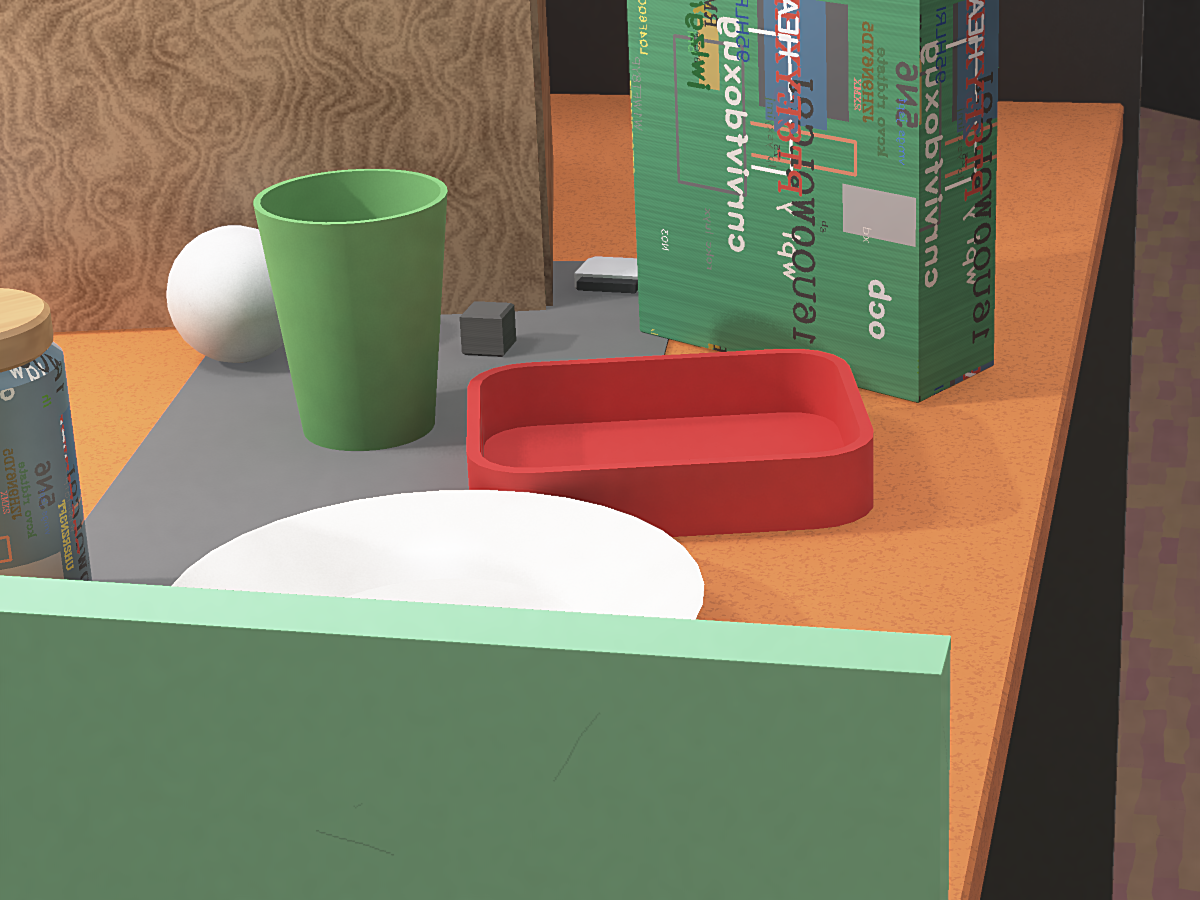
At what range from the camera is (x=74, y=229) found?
131.8cm

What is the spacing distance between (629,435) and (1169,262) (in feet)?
10.319

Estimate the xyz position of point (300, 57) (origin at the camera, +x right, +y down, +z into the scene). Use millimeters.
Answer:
(-147, -193, 1288)

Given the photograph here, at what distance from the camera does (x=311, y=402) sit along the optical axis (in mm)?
1166

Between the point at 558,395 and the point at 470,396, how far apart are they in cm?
5.3

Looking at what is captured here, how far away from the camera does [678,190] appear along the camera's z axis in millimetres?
1253

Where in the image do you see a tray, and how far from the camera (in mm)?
[681,427], 1170 mm

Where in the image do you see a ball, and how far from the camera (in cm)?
[225, 296], 124.3 cm

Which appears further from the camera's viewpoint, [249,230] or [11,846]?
[249,230]

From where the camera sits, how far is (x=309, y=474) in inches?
45.09

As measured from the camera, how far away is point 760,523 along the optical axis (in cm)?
106.5

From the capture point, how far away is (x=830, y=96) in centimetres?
117.3

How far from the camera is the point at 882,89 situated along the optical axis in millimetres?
1152

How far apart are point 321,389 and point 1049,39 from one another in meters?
0.697

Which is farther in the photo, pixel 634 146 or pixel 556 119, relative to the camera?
pixel 556 119

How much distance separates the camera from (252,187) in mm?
1312

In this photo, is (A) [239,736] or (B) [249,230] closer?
(A) [239,736]

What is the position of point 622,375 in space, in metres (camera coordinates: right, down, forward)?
(0.010, -0.033, 1.172)

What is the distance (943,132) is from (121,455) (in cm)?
39.5
